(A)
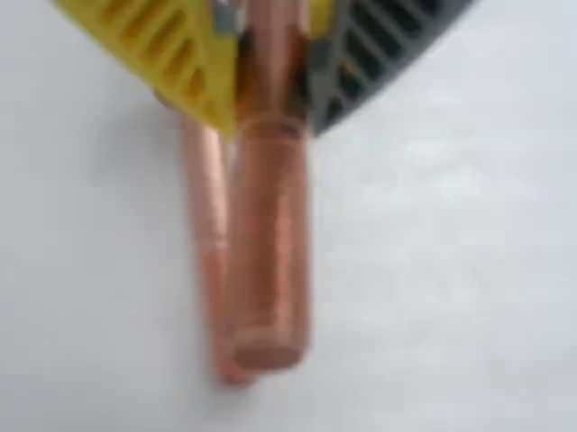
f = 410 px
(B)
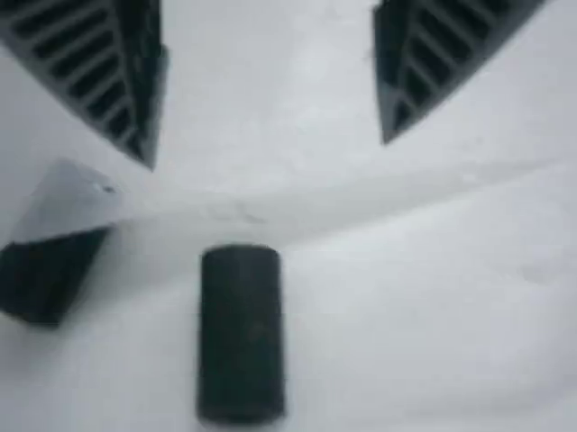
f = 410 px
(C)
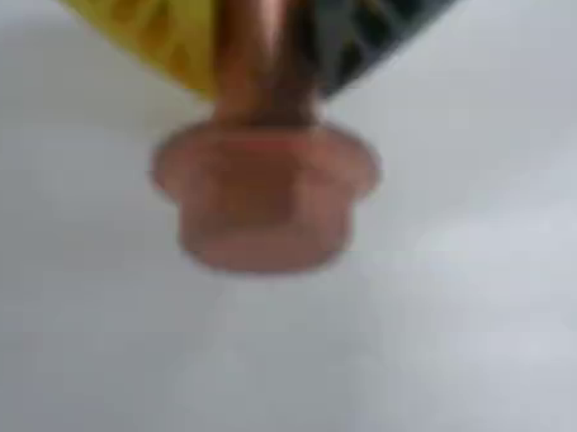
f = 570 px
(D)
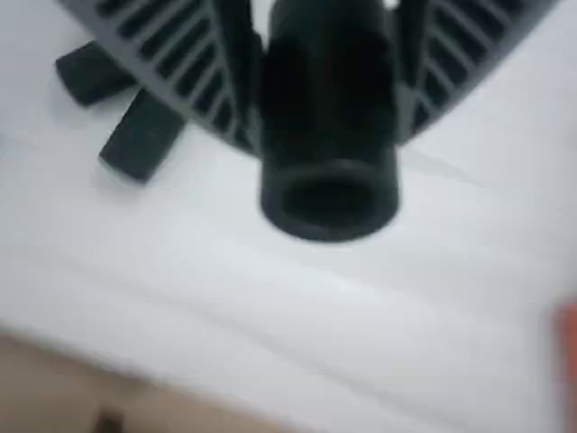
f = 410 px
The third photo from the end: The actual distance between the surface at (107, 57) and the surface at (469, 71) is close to 0.06 meters.
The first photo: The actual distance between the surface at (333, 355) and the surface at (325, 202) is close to 0.09 meters.
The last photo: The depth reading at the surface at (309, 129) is 0.06 meters.
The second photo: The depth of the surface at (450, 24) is 0.06 meters.
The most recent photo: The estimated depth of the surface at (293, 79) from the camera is 0.07 meters.
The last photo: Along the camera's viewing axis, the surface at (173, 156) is 0.28 meters out.
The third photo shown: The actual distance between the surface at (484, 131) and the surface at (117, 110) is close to 0.09 meters.
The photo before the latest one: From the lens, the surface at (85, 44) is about 0.14 meters away.
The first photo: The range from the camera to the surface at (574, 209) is 0.19 meters.
